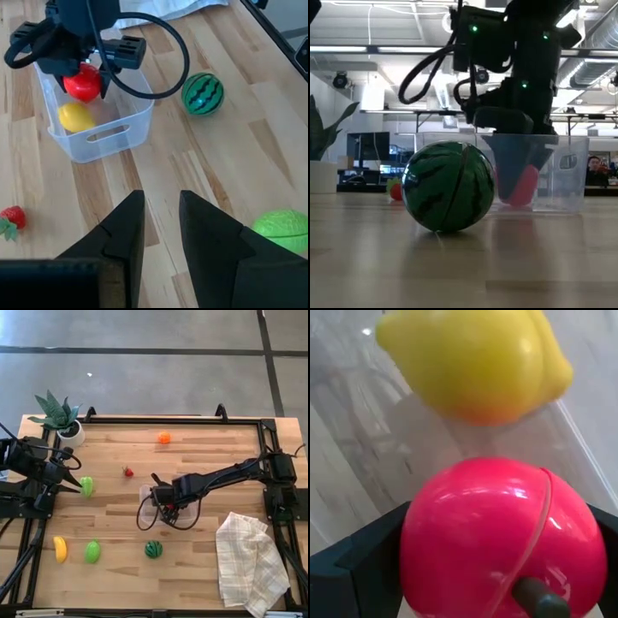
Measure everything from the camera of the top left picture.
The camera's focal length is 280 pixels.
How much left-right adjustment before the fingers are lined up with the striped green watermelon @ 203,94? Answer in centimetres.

right: 7.7 centimetres

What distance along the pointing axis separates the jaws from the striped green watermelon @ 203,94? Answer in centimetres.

30.6 centimetres

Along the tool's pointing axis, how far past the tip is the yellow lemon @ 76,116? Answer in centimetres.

28.1 centimetres

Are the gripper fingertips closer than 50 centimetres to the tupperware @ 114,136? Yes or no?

yes

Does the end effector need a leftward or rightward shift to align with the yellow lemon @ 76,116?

left

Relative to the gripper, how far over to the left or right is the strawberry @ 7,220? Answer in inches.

left: 6.8 inches

